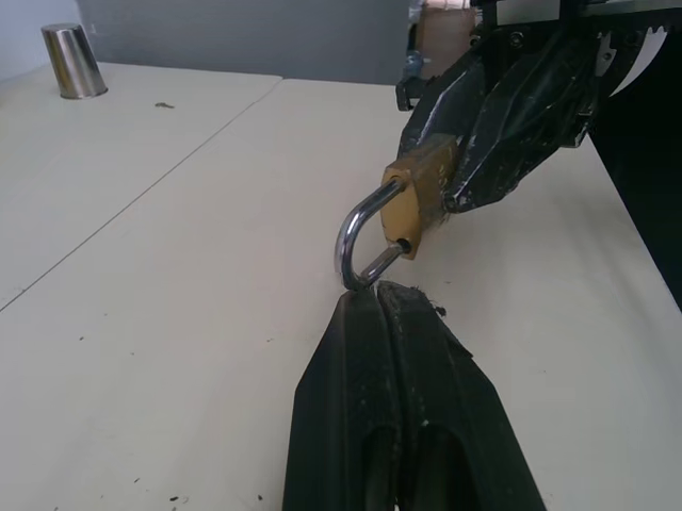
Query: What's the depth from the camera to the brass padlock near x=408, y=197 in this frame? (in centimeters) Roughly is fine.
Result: 9 centimeters.
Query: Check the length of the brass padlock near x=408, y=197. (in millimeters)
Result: 42 millimeters.
